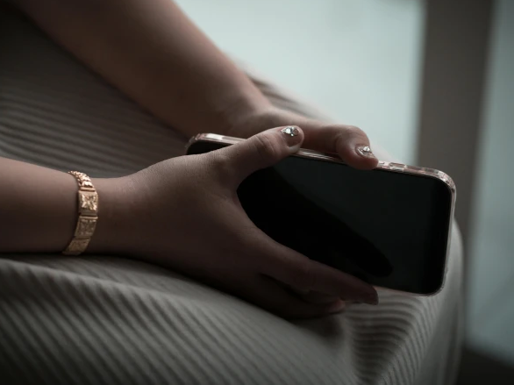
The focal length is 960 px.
the depth at the smartphone at pixel (x=353, y=216)? In cm, please.
Answer:
49.8
the depth at the spot at pixel (x=236, y=196)? In cm, please.
Answer:
50.2
the depth at the phone case at pixel (x=381, y=167)? In cm, please.
Answer:
48.7
the depth at the spot at pixel (x=70, y=133)? In cm, please.
Answer:
56.4
the depth at the spot at pixel (x=239, y=104)? In cm, please.
Answer:
56.5
the depth at the spot at pixel (x=196, y=221)? In cm, please.
Answer:
49.2
Report the point-to-point distance between the smartphone at pixel (x=353, y=216) and the phone case at pixel (x=381, y=167). In cm, please.
Answer:
3.0
Could you tell me how far apart the spot at pixel (x=70, y=133) and the spot at pixel (x=239, y=104) really are? In cm, please.
Answer:
10.1
